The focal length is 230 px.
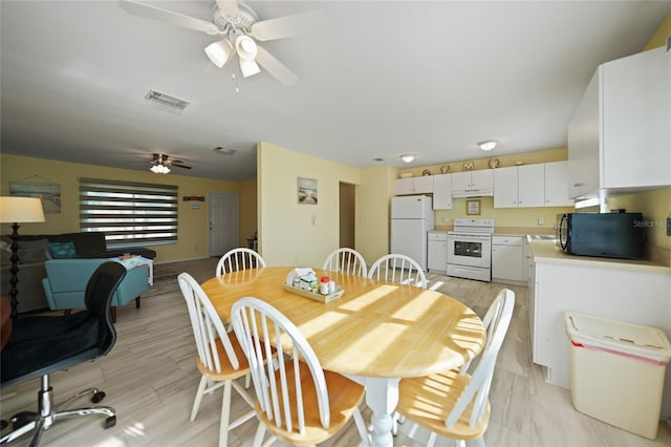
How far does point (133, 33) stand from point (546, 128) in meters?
4.36

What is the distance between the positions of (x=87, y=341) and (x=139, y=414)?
0.59 metres

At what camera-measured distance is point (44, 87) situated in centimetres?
208

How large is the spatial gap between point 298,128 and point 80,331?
2.73m

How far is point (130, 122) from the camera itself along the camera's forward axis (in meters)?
2.87

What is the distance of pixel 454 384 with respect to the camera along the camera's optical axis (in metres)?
1.13

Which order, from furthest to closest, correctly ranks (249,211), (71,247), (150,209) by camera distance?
(249,211), (150,209), (71,247)

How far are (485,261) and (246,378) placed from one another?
4.26 meters

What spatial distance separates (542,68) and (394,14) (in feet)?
4.53

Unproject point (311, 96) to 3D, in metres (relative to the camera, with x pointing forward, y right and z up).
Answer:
(2.23, -0.23, 1.22)

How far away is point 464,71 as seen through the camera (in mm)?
1862

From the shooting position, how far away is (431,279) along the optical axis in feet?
14.6

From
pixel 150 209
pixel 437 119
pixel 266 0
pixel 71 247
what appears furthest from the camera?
pixel 150 209

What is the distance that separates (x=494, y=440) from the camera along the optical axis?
130 cm

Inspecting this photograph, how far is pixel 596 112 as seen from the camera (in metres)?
1.50

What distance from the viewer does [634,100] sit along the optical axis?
4.46ft

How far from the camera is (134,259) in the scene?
308cm

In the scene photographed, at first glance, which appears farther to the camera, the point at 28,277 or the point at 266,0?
the point at 28,277

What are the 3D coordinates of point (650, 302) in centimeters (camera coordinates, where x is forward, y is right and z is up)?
(148, 200, -50)

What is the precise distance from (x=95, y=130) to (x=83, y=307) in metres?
2.36

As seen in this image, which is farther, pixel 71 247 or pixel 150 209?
pixel 150 209

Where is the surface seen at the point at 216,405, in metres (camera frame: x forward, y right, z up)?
(1.57, -0.80, -1.22)

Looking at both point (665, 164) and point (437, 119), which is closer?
point (665, 164)
